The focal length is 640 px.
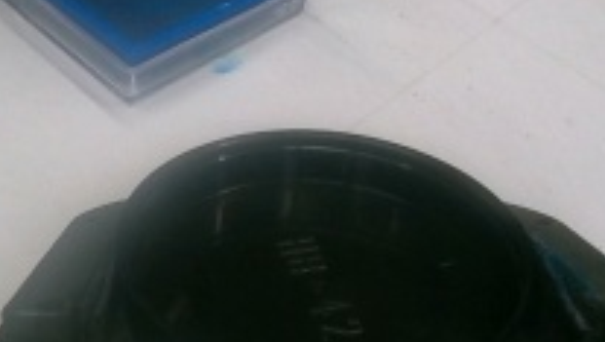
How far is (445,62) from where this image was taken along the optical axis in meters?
0.25

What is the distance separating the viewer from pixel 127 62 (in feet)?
0.61

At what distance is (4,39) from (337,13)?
0.12 meters

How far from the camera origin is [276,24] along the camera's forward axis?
0.24 m

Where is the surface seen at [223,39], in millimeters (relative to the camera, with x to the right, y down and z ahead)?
(-27, -44, 217)

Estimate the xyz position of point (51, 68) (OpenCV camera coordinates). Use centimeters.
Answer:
(-7.9, -3.2, 19.8)

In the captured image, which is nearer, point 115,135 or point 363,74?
point 115,135

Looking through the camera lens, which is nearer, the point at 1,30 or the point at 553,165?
the point at 1,30

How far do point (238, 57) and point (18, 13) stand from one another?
74 millimetres

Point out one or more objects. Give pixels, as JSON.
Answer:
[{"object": "round black cap", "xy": [328, 276]}]

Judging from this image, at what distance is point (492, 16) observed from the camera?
0.28 metres

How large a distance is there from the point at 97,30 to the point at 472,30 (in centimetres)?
15.2

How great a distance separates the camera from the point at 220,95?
20.8 centimetres

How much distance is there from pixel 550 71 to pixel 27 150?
19.8 centimetres

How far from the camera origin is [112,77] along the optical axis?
193 millimetres

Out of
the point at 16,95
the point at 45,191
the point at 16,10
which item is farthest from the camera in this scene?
the point at 16,10

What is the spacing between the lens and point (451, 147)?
217 mm

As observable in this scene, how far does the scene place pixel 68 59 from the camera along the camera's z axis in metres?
0.20
